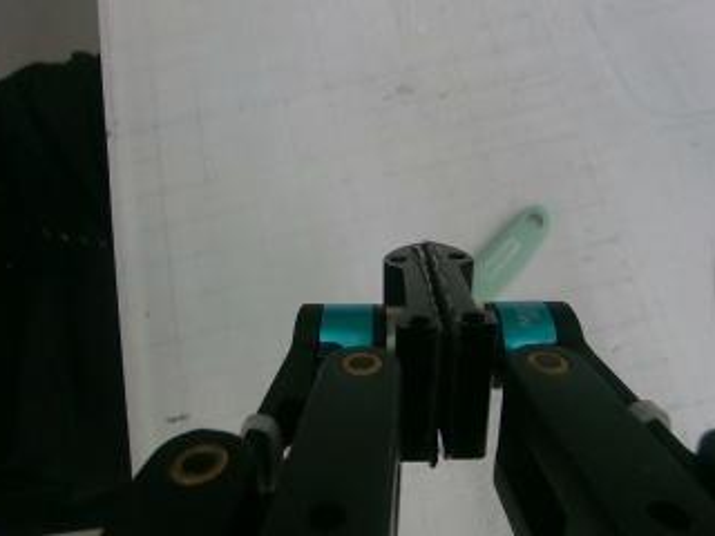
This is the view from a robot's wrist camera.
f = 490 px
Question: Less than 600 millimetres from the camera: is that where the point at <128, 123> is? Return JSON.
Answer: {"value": true}

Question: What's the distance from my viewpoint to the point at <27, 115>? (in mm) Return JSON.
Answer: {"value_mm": 420}

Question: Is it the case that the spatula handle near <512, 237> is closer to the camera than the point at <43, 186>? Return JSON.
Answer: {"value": true}

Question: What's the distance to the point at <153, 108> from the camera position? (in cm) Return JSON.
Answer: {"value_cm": 26.9}

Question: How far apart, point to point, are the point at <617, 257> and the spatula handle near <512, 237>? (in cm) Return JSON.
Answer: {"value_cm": 5.0}

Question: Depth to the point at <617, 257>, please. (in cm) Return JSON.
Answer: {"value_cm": 22.5}

